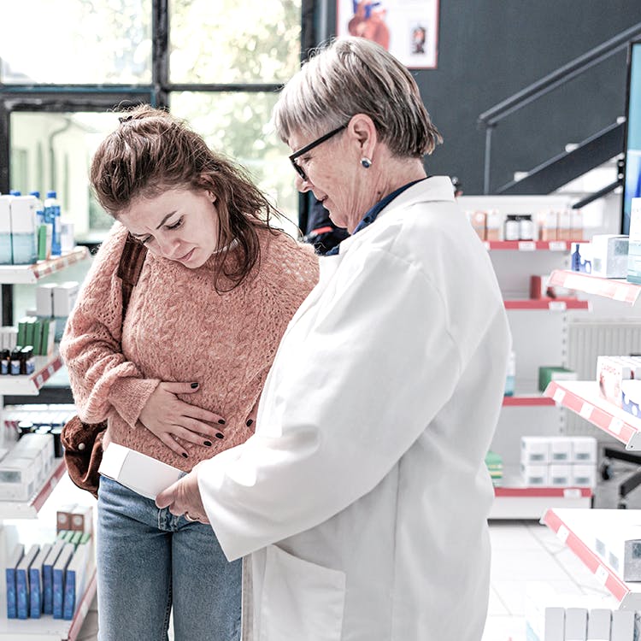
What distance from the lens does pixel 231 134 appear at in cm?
702

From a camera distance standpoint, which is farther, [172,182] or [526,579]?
[526,579]

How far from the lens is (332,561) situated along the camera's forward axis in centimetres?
147

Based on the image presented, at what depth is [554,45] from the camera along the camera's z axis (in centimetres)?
705

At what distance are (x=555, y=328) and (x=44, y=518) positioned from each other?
11.0ft

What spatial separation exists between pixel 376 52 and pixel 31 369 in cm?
223

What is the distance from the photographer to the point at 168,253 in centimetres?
190

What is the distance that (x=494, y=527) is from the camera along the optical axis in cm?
521

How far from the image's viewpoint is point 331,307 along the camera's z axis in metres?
1.35

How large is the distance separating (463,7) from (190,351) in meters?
5.84

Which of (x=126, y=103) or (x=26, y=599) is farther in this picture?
(x=126, y=103)

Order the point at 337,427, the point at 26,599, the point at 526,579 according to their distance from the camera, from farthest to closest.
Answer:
the point at 526,579 → the point at 26,599 → the point at 337,427

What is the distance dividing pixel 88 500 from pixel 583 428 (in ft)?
12.2

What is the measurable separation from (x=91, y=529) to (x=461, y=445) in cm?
291

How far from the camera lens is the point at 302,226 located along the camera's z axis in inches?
274

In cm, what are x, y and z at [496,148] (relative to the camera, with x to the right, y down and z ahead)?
(146, -143, 716)

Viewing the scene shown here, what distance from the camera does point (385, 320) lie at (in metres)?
1.30

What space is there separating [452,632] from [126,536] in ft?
2.65

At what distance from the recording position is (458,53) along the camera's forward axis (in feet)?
22.9

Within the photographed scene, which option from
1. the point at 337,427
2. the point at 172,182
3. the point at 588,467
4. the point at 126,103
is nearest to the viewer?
the point at 337,427

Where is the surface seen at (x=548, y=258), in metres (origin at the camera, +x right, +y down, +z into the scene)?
(1.49, -0.40, 5.64)

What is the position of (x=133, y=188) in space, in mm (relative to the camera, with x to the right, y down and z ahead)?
(-395, -279, 1826)
